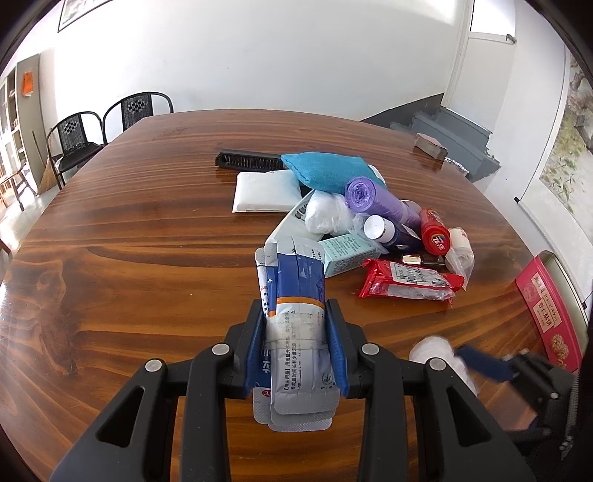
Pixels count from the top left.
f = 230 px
Input: How much larger is the depth of the wooden table at (129,259) than that of pixel (243,377)? Answer in mm. Return JSON.
Output: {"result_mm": 109}
Input: dist pixel (415,117) to the wooden table at (129,259)? Answer in mm. Return JSON.
Output: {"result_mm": 2233}
Input: How far back from the lens is pixel (272,79)? Answer in mm. Return JSON.
Output: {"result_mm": 1397}
Input: What depth would a depth sensor at the camera report for pixel (236,339)? Answer in mm. Return JSON.
Output: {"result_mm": 86}
Input: Where along the depth axis is pixel (197,211), counting from the camera? Answer in mm. Return JSON.
Output: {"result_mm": 237}
